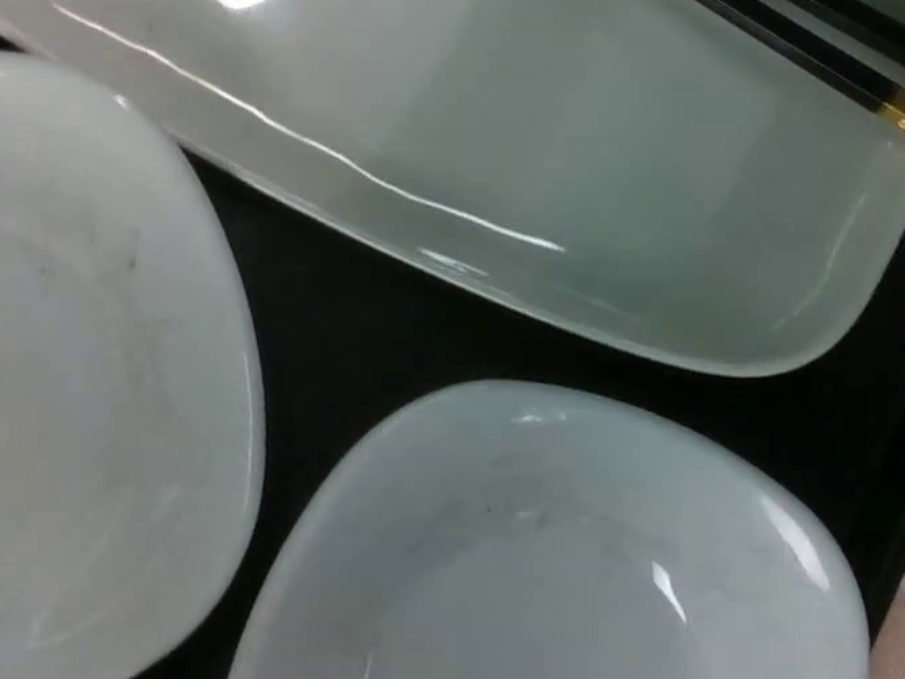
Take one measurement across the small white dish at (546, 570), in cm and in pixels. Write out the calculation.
Physical size ≈ 11.4 cm
Edge pixels: (280, 554), (841, 554)
Apparent size = 841 - 280 = 561 px
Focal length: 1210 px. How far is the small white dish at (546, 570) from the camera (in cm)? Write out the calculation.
Depth = focal length × physical size / apparent size = 1210 × 11.4 / 561 = 24.6 cm
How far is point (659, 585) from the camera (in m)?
0.27
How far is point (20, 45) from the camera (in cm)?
23.9
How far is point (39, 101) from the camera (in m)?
0.23
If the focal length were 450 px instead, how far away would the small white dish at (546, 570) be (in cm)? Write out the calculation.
Depth = focal length × physical size / apparent size = 450 × 11.4 / 561 = 9.1 cm
